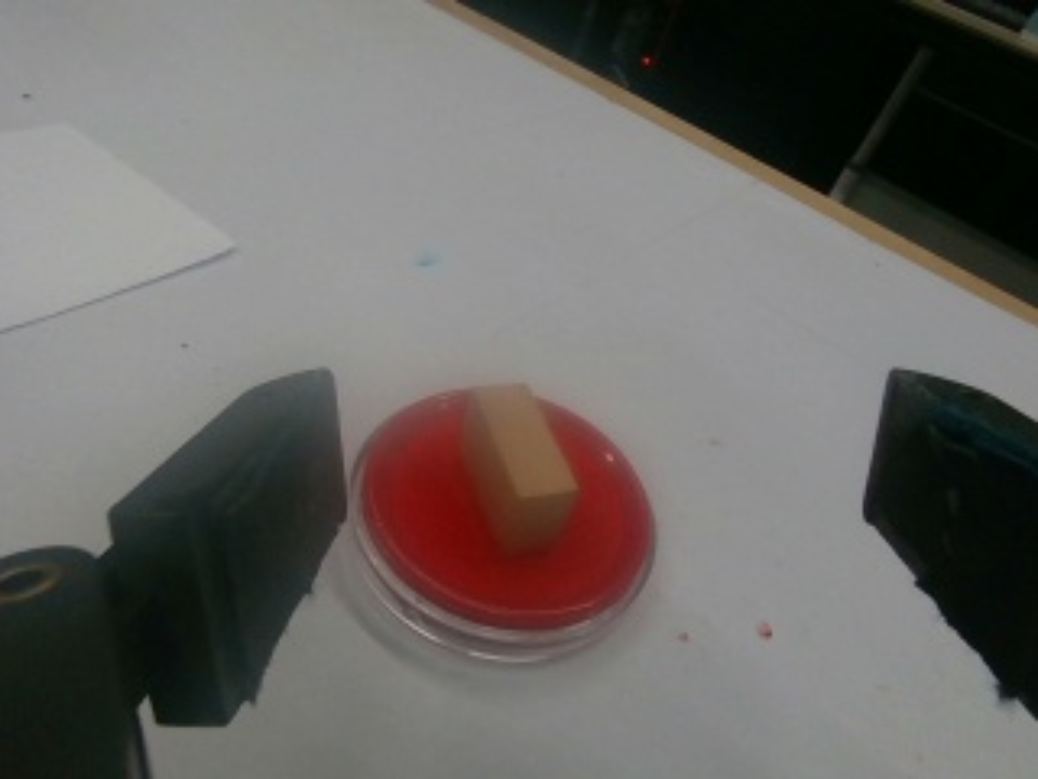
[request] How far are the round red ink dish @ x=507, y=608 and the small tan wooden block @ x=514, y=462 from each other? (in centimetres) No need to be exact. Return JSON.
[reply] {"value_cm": 3}
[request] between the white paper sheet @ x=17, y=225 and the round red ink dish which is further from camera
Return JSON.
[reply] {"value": "white paper sheet"}
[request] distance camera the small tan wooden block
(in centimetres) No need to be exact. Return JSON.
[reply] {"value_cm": 16}
